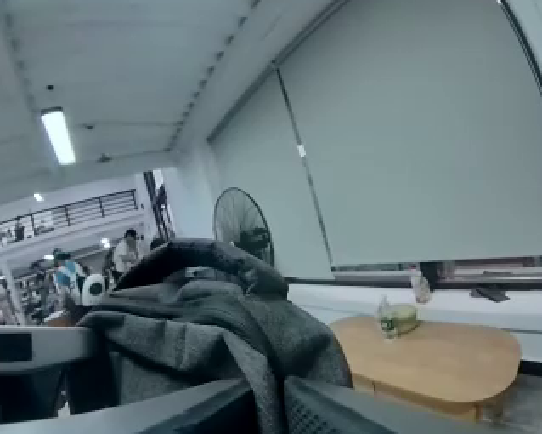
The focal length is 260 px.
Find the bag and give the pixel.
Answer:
[197,307]

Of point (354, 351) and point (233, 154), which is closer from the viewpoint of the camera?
point (354, 351)

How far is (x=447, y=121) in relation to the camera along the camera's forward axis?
150.7cm

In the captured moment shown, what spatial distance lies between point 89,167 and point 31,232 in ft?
8.139

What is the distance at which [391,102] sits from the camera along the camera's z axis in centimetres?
180.1

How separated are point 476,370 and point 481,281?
3.628 ft

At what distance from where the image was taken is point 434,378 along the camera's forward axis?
2.643 ft

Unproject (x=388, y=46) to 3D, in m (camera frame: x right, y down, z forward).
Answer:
(0.870, -1.289, 1.702)

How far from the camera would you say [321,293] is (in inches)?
101.20

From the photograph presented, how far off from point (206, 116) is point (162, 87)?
29.47 inches

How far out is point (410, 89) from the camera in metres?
1.662

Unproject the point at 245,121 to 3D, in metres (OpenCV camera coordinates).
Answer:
(-0.329, -1.254, 3.329)

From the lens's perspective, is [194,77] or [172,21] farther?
[194,77]

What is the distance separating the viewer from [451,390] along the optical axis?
70.5cm

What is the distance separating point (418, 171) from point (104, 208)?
18.790 ft

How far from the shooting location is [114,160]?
4.148m

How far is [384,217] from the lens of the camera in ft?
6.674

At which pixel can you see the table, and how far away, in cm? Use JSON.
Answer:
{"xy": [446, 358], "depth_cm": 89.2}
